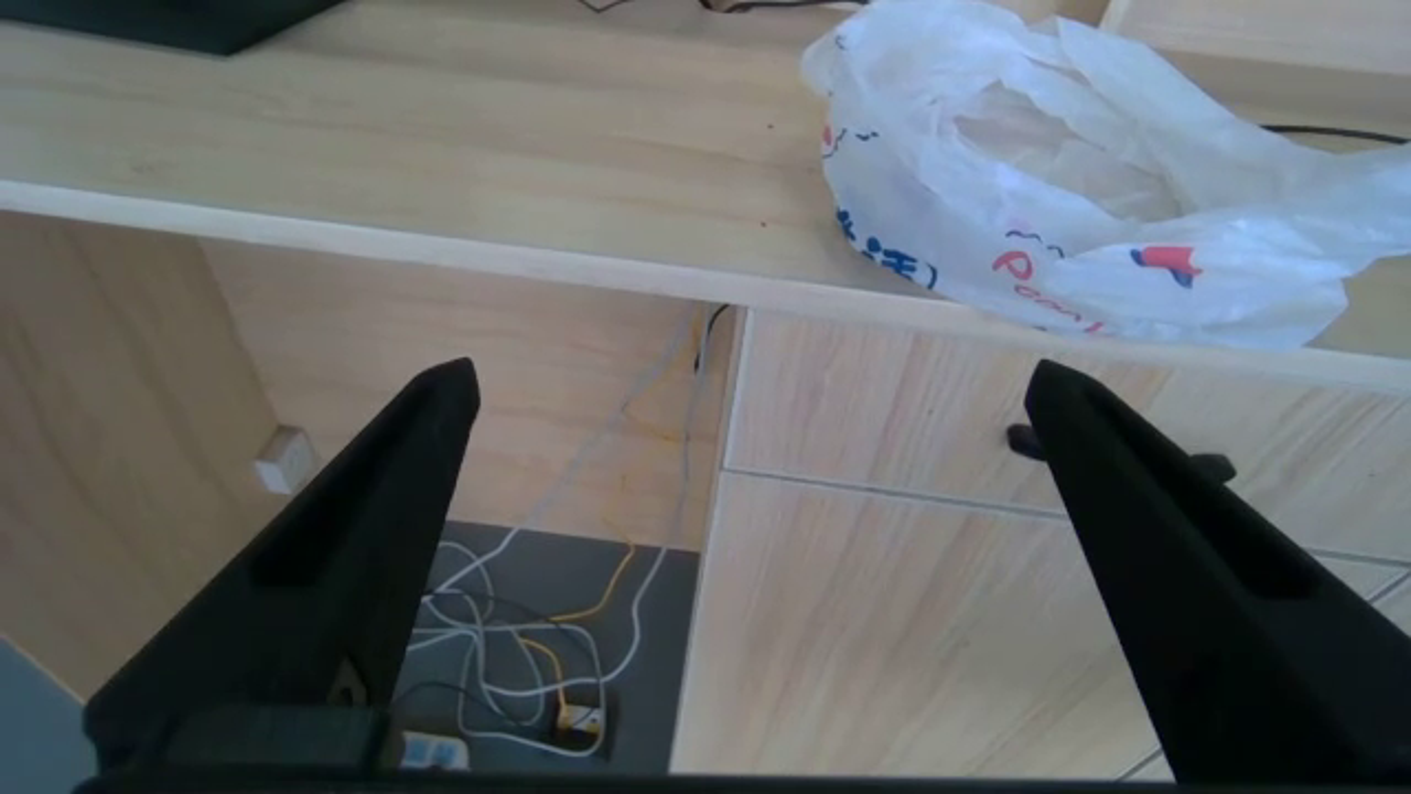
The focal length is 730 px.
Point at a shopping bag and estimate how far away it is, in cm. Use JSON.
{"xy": [1081, 155], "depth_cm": 48.8}
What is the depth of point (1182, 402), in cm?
40.2
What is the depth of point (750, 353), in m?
0.408
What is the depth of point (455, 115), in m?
0.485
